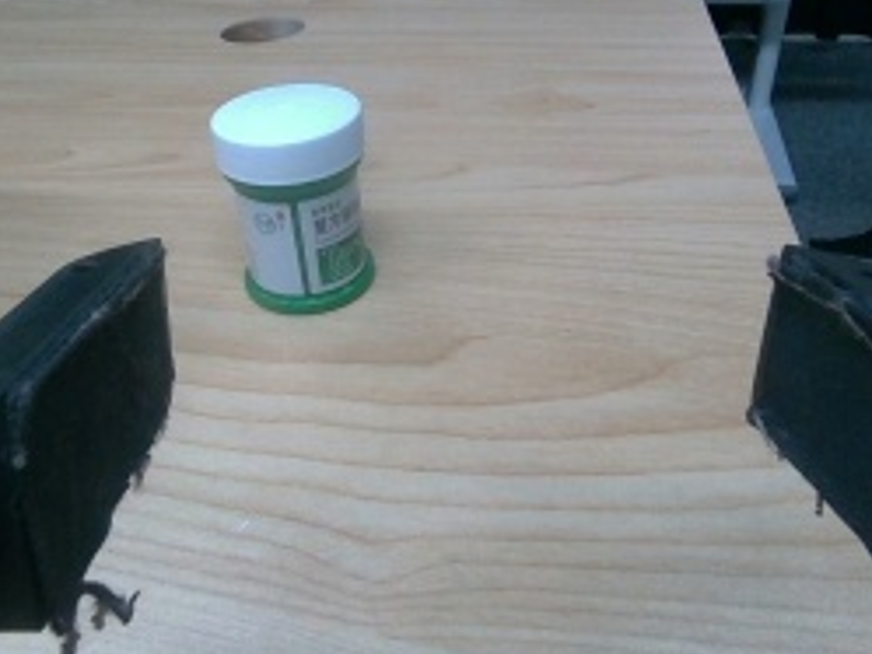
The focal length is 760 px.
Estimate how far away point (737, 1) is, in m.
1.402
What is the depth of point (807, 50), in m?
1.855
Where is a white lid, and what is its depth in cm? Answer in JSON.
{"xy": [288, 127], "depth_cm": 19.5}
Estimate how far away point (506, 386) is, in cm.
18.8
